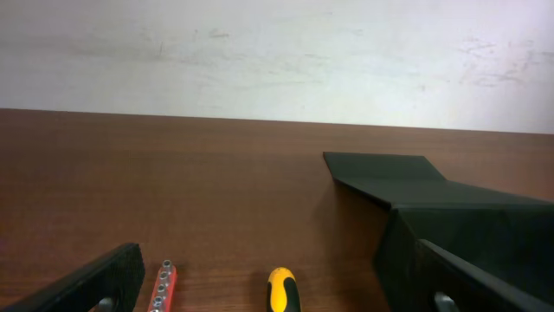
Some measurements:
If a person nudged the red bit holder seen at x=166, y=281 into line with the gripper, toward which side of the image would they nudge it?

right

Pretend the robot grabs the red bit holder seen at x=166, y=281 and brings it to the yellow-black screwdriver seen at x=283, y=295. Does the gripper carry it left or right in the frame?

right

moving the gripper 7 centimeters forward: do the fingertips end up short of the red bit holder seen at x=166, y=281? Reply YES or NO.

YES

